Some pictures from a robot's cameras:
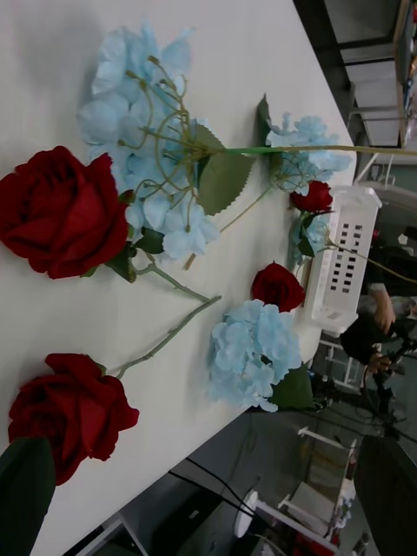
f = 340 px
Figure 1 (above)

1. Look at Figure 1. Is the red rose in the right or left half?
left
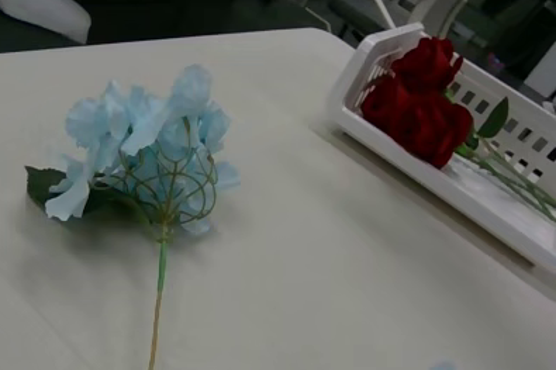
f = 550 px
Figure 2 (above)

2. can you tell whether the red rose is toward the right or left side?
right
